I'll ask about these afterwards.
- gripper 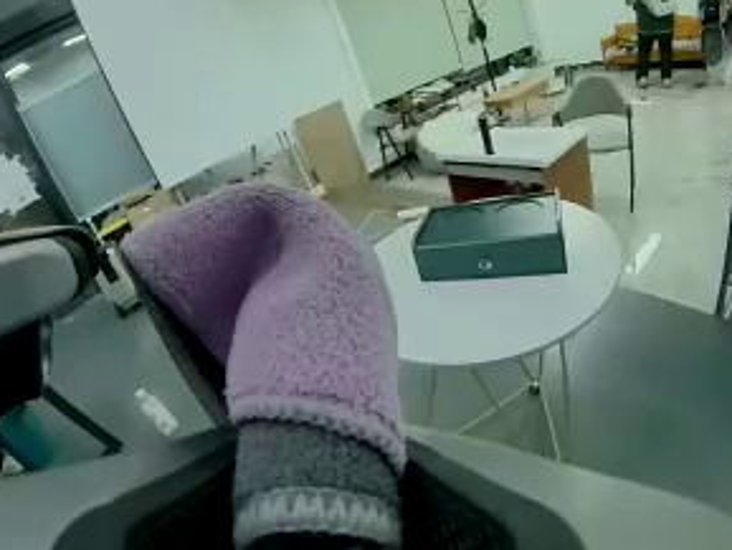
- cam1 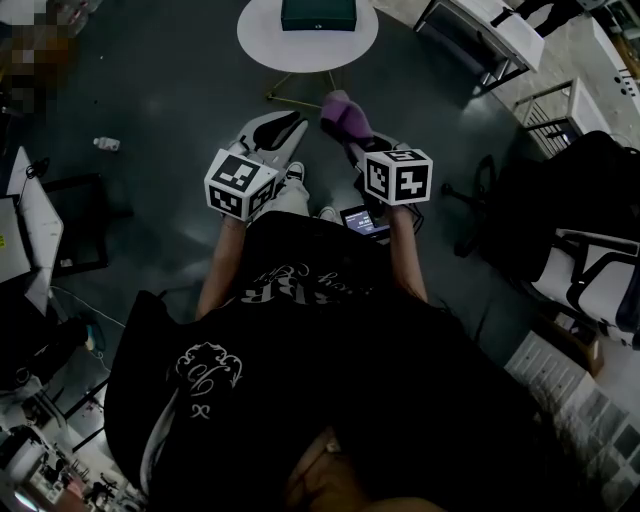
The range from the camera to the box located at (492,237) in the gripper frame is 0.583 meters.
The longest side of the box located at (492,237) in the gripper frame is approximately 0.242 meters.
